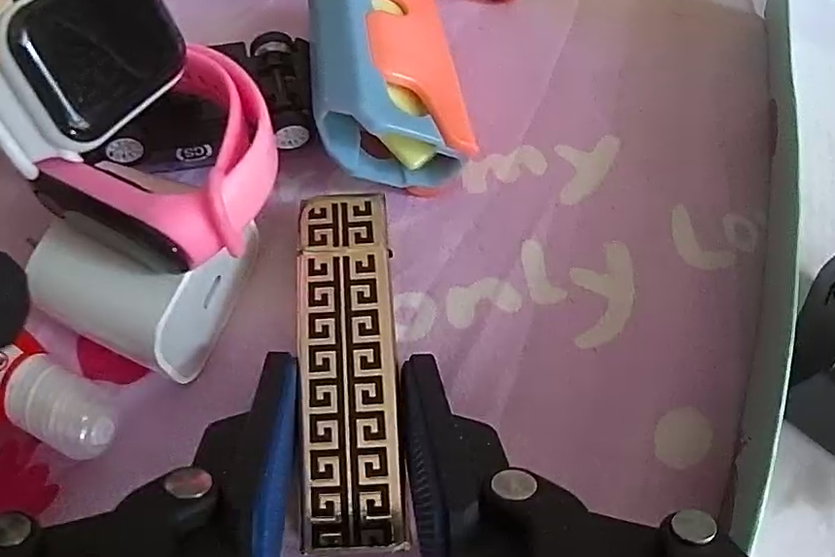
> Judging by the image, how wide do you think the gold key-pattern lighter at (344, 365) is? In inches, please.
0.7in
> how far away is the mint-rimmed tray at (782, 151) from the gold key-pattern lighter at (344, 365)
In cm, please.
12.0cm
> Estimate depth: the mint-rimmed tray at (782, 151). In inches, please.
4.8in
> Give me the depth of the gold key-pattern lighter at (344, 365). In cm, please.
11.7cm
